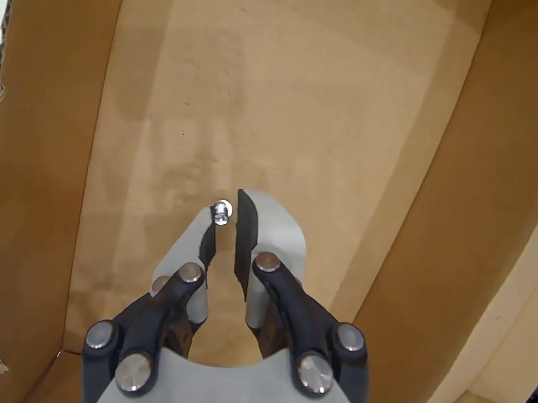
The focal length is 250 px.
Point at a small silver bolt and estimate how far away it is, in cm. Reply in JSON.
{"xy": [221, 212], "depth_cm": 14.2}
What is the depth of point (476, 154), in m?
0.130
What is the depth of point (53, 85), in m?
0.083
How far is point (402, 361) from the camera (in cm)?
14.6
